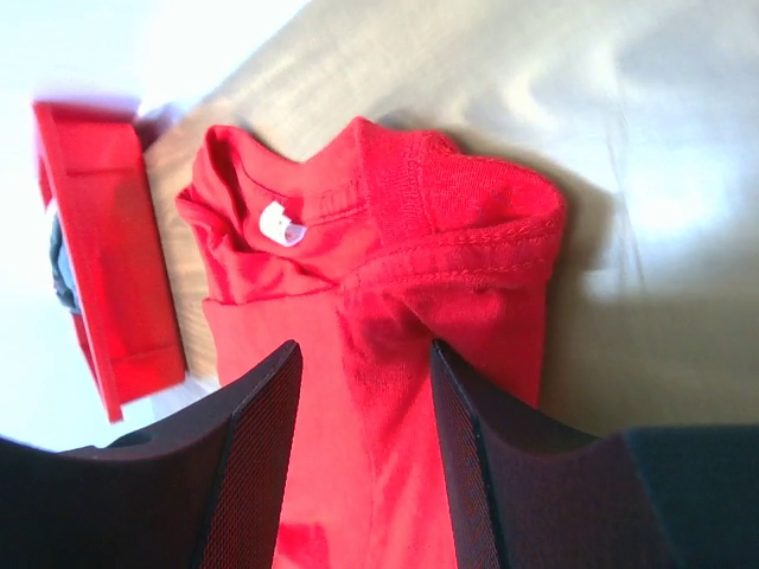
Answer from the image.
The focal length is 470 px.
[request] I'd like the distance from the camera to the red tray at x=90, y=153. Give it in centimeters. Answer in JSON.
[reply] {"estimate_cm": 41.3}
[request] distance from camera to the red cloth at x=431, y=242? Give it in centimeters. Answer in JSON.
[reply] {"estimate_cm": 12.1}
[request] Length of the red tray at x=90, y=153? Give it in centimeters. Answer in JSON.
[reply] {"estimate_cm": 27.2}
